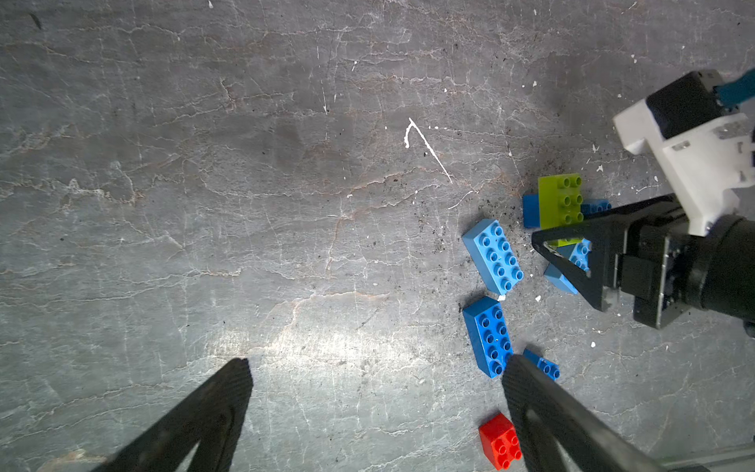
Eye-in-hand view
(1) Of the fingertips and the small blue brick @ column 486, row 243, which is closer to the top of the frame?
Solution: The small blue brick @ column 486, row 243.
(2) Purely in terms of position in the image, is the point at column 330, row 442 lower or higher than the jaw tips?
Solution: Lower.
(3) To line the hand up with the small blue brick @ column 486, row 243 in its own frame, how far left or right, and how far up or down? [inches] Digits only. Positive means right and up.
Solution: [4.0, -1.4]
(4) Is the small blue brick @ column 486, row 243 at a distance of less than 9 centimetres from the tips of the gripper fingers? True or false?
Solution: False.
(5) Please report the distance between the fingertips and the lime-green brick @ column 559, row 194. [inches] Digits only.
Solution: 9.6
